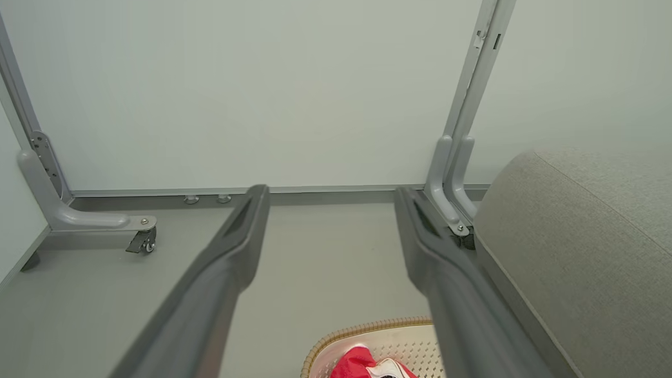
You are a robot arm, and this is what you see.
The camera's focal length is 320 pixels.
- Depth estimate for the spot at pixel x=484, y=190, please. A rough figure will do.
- about 1.04 metres
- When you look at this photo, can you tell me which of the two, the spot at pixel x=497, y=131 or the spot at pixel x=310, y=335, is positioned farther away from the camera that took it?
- the spot at pixel x=497, y=131
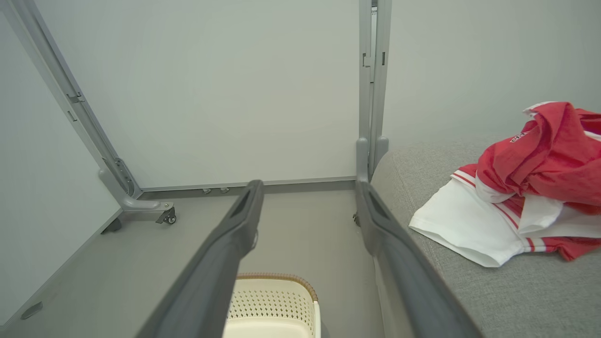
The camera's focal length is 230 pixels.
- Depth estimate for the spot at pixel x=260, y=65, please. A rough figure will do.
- about 0.72 metres
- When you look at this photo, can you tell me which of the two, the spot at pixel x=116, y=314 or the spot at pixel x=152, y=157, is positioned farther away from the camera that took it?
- the spot at pixel x=152, y=157
